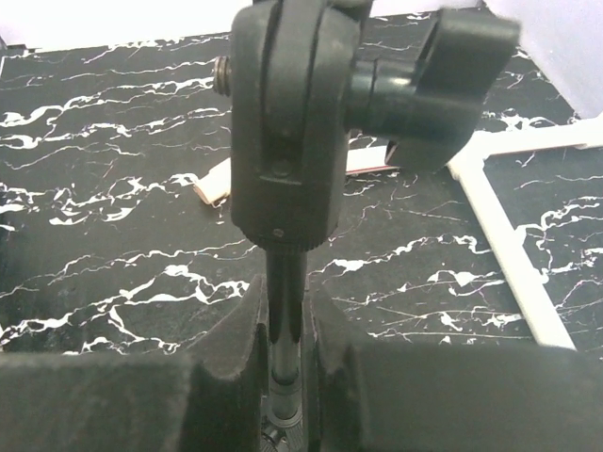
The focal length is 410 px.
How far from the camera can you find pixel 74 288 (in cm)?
36.0

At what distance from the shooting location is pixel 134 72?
514mm

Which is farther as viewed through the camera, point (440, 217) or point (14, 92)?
point (14, 92)

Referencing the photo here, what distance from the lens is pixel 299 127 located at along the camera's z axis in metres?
0.075

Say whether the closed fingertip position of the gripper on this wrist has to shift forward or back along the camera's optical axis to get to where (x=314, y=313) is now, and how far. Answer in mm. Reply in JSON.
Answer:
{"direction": "back", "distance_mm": 47}

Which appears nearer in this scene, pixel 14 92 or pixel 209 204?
pixel 209 204

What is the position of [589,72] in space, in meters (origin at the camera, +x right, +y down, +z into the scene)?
(0.356, -0.189, 0.509)

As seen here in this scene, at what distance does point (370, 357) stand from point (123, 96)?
535 millimetres

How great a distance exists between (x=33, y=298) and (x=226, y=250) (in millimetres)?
174

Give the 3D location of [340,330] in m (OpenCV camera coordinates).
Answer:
(0.009, 0.023, 0.090)

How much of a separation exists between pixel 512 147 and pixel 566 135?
0.233 feet

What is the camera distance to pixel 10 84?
49.0cm

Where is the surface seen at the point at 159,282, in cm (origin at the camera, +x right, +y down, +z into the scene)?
(-12.9, 5.1, 36.9)

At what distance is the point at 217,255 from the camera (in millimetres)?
387

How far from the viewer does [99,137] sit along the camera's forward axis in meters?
0.455

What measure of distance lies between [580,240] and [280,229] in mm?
447

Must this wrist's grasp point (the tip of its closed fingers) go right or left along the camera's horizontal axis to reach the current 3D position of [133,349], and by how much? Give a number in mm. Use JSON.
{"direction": "left", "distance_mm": 135}

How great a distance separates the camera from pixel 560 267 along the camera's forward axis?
0.406 meters

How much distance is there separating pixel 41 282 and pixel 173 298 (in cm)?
12.1

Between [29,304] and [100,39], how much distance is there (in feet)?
1.241

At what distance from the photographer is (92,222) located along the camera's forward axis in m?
0.396

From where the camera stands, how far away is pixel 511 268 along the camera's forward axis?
380 millimetres

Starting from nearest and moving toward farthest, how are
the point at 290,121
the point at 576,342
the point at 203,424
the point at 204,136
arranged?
the point at 203,424
the point at 290,121
the point at 576,342
the point at 204,136

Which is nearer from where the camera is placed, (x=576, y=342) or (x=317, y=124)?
(x=317, y=124)

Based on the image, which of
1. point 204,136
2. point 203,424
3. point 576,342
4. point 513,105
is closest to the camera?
point 203,424

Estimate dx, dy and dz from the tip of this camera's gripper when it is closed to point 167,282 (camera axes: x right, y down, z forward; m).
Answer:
(-0.118, 0.031, 0.220)

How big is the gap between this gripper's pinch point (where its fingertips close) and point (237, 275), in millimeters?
236
